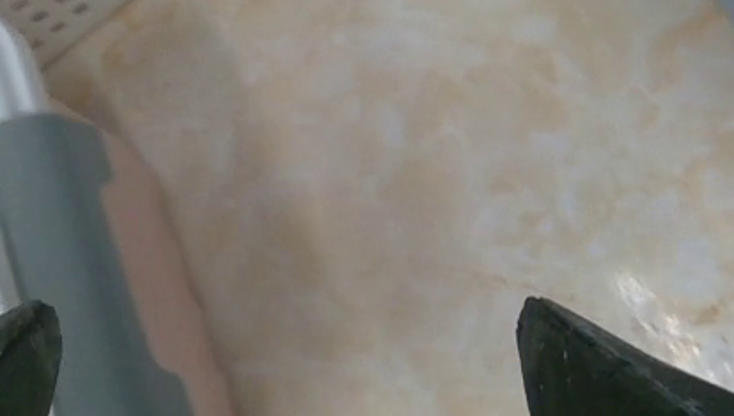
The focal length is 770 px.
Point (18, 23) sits 0.34 m from the camera.
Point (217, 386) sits 0.33 m from the camera.
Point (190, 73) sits 0.38 m from the camera.
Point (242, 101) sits 0.37 m from the camera.
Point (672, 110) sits 0.33 m from the camera.
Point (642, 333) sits 0.32 m from the camera.
